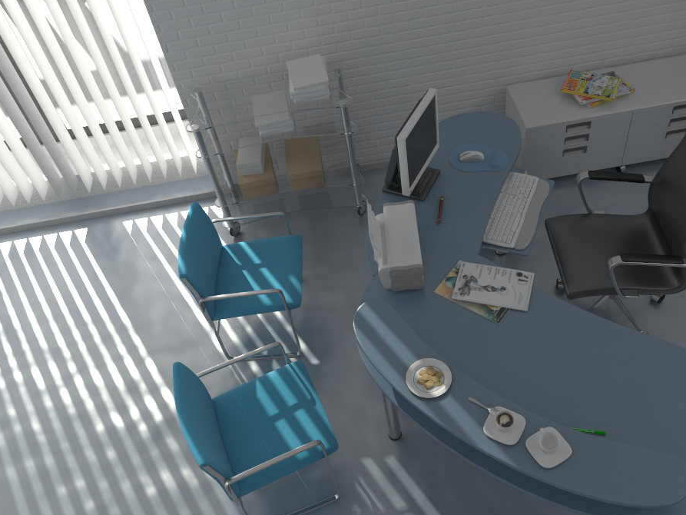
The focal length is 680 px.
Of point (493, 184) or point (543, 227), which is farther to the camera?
point (543, 227)

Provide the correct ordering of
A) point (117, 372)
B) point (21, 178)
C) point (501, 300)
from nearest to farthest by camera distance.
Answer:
point (501, 300) → point (117, 372) → point (21, 178)

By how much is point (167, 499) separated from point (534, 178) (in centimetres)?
227

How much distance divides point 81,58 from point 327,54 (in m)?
1.39

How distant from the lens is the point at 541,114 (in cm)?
387

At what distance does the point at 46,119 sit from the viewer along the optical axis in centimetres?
457

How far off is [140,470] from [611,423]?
2164 mm

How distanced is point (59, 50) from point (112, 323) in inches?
61.3

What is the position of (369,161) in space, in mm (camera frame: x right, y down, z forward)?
(172, -629, 4476)

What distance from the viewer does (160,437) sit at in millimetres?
3379

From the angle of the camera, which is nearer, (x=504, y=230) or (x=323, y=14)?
(x=504, y=230)

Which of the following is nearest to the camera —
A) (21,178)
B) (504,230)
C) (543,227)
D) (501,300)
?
(501,300)

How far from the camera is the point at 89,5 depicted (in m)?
3.56

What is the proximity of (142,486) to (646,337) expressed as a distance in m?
2.32

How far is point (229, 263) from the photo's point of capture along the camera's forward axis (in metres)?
3.56

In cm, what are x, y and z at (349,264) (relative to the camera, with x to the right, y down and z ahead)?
(4, 4, 396)

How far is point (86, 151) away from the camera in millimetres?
4252

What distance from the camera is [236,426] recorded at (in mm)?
2916

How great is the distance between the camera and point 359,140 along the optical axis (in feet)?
14.2

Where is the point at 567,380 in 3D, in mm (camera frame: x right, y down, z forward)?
(808, 441, 2437)

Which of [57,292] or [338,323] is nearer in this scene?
[338,323]

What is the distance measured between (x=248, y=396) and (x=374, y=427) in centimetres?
65

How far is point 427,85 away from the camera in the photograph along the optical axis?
4.09 meters
